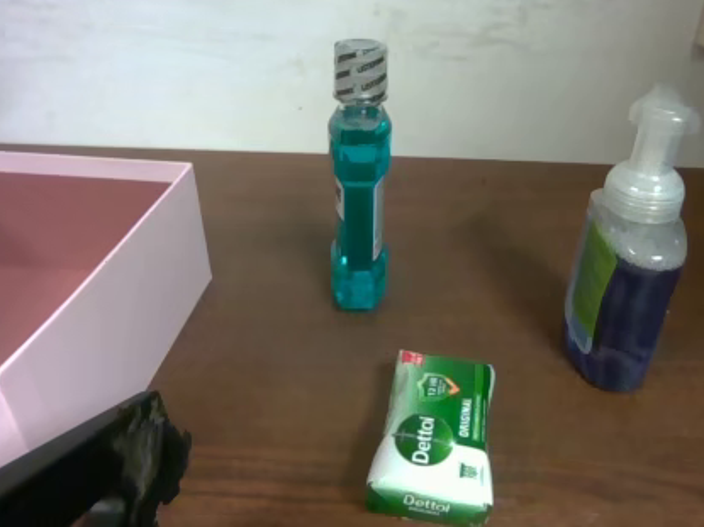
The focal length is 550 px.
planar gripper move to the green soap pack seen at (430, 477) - 0 inches to the left; 5 inches down
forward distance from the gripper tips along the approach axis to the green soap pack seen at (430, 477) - 4 inches
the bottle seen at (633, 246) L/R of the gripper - Right
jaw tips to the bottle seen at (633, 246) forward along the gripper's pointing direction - 8 inches
